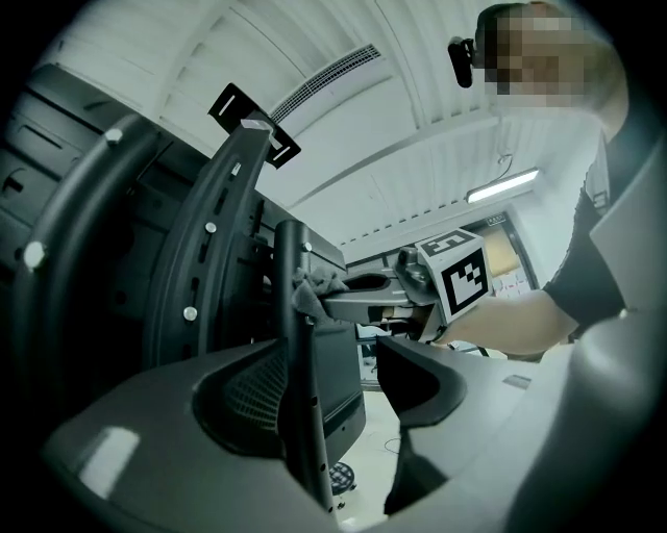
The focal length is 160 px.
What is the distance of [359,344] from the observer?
118.12 inches

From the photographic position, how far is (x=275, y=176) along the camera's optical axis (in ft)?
4.194

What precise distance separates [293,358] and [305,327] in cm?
4.2

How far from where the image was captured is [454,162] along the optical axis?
4.856ft

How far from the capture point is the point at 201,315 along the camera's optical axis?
0.378ft

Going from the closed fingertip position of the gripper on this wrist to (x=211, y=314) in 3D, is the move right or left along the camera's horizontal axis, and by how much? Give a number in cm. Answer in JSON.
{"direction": "left", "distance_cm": 12.1}

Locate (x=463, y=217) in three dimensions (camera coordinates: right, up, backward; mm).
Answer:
(2302, 824, -2225)

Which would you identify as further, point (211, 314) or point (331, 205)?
point (331, 205)

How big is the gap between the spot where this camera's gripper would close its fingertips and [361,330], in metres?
3.321

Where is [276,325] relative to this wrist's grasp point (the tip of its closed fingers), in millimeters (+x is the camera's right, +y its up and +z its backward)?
(-68, -14, -52)

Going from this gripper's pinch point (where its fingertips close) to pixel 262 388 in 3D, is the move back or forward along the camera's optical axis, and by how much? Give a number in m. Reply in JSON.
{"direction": "back", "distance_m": 0.052}

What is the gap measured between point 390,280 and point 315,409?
0.163 metres

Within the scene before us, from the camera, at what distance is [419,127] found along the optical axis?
1125mm

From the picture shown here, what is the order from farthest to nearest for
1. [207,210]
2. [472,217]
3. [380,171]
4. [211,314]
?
[472,217] > [380,171] > [207,210] > [211,314]

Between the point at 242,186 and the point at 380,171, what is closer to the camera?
the point at 242,186

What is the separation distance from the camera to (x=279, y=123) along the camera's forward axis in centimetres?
84.9

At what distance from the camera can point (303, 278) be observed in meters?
0.176

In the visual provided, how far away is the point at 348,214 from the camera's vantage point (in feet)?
7.989

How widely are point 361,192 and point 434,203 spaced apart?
131.3 centimetres

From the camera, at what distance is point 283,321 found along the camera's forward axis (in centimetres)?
16.1

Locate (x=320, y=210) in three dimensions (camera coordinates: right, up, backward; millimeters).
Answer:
(-161, 792, -2263)

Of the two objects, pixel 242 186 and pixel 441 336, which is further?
pixel 242 186

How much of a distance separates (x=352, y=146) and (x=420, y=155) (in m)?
0.958

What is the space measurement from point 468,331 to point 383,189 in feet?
7.158

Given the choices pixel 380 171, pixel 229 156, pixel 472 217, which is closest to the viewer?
pixel 229 156

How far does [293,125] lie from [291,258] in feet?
4.006

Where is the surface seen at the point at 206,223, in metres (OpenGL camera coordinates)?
(-0.133, 0.044, -0.141)
